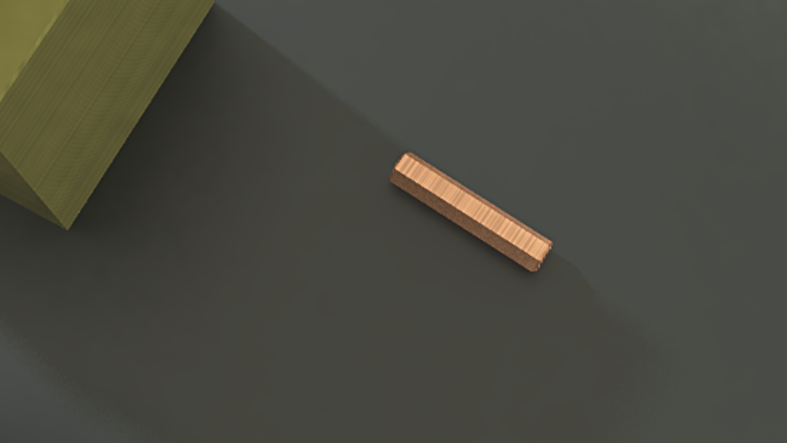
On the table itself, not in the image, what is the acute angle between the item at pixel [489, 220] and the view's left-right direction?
34°.
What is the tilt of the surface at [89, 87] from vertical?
0°.
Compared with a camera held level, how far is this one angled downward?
73°.
